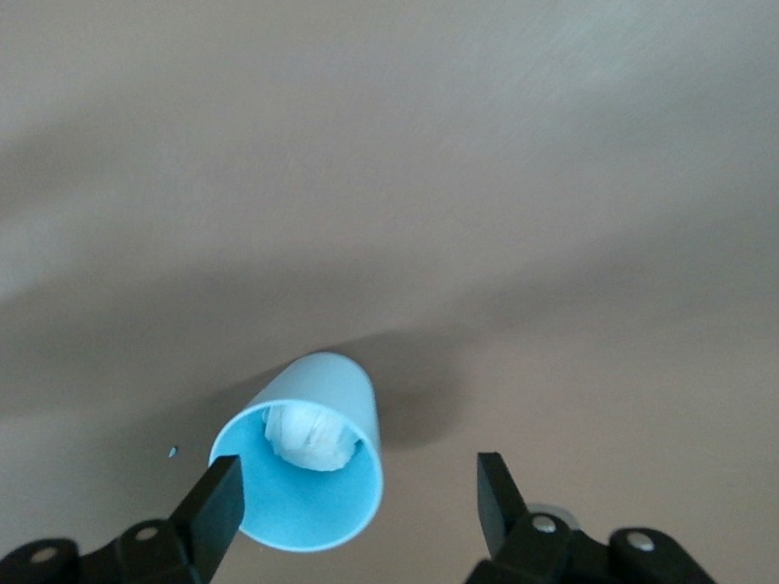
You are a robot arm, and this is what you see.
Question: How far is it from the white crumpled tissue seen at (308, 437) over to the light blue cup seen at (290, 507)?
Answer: Looks like 1.3 inches.

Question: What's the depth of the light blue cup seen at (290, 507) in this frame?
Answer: It's 8.7 inches away.

